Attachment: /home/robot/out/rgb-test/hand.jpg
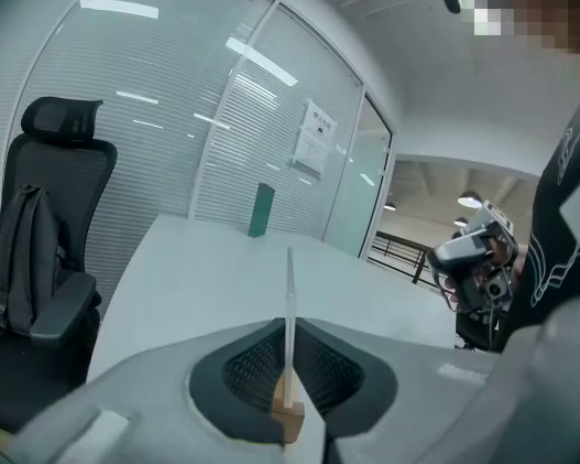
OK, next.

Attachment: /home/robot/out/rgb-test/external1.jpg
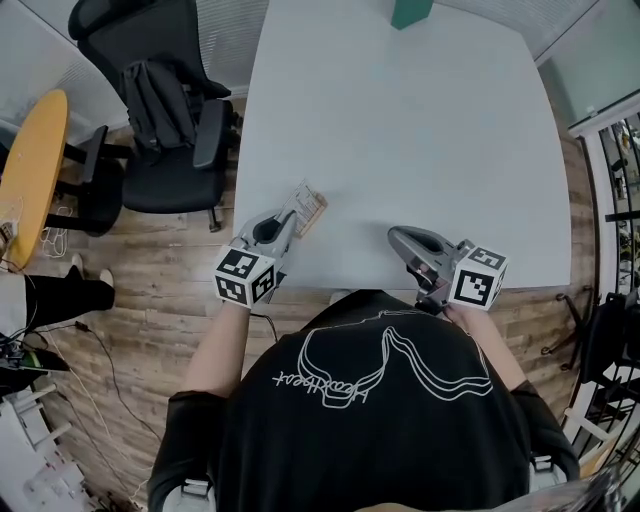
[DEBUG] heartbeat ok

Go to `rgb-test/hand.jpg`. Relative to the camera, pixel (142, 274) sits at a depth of 0.237 metres.
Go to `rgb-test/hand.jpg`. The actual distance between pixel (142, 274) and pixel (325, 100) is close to 1.478 metres.
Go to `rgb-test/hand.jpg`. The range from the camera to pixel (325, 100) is 1.080 metres.
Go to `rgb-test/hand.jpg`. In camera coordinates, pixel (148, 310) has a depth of 0.172 metres.
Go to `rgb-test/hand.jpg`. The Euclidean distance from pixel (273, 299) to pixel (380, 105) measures 2.188 metres.
